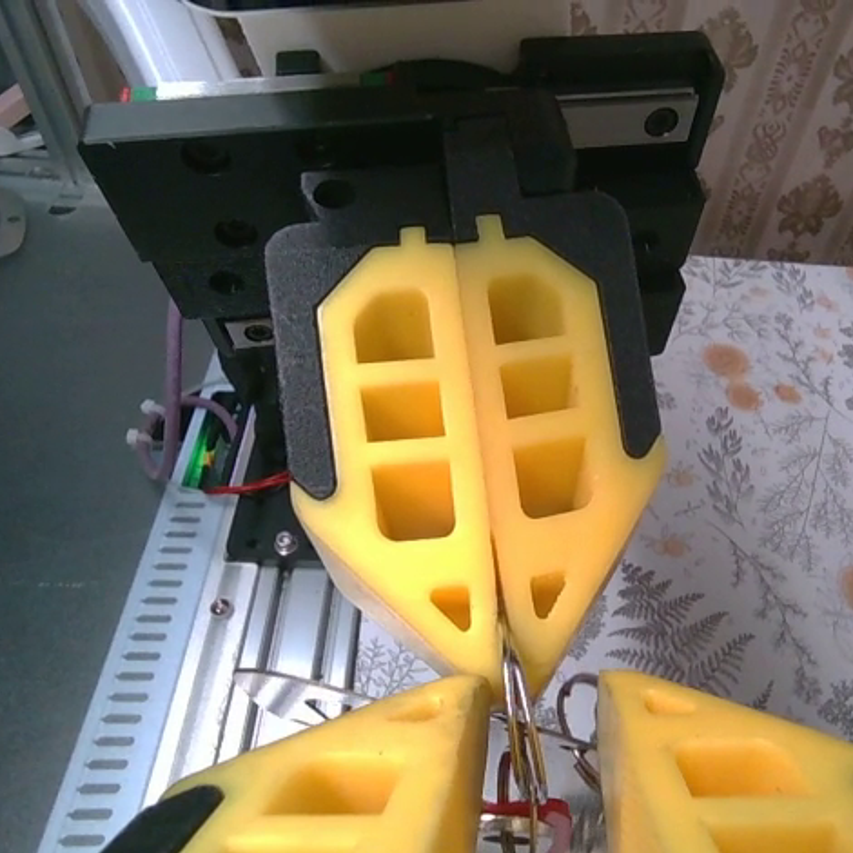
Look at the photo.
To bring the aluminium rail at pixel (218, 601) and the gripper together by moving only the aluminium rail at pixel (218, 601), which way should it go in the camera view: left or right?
right
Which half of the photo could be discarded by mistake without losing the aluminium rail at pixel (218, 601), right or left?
right
